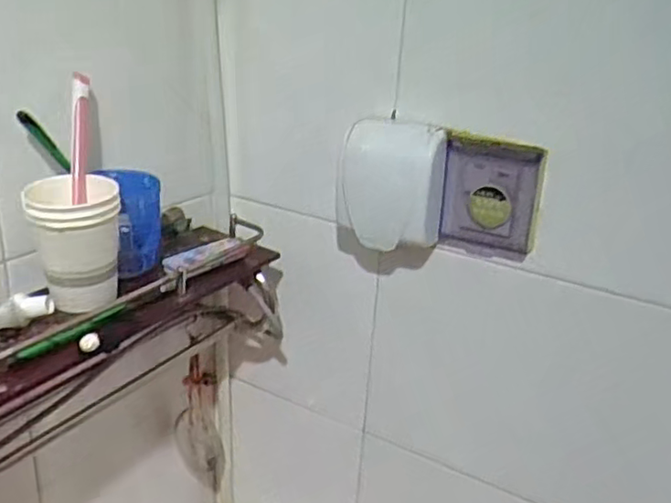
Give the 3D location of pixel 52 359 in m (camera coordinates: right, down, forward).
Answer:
(-0.209, 0.080, 0.471)

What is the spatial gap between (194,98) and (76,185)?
20.0 centimetres

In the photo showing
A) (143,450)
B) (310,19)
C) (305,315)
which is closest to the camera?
(310,19)

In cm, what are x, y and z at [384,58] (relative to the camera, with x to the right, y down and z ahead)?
(4.6, -18.2, 60.2)

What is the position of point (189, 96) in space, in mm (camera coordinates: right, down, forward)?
(-157, -166, 686)

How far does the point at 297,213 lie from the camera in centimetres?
70.8

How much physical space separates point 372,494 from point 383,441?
0.318 ft

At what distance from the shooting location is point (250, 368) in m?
0.821

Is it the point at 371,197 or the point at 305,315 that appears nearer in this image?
the point at 371,197

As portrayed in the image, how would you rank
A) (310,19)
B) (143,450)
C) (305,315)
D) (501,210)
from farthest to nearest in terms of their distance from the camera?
1. (143,450)
2. (305,315)
3. (310,19)
4. (501,210)

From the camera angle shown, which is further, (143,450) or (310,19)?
(143,450)

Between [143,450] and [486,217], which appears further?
[143,450]

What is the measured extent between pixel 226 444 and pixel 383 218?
1.521 ft

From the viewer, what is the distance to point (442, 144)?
22.40 inches

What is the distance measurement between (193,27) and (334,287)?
0.313m

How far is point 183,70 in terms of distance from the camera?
67.8 cm

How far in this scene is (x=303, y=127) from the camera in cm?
69.3

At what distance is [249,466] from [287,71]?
1.764ft

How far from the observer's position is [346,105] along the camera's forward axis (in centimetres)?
65.2

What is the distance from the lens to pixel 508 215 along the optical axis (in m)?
0.568

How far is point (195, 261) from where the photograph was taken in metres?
0.619

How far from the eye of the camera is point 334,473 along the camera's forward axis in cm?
82.4

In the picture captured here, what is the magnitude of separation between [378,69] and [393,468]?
47.8 cm
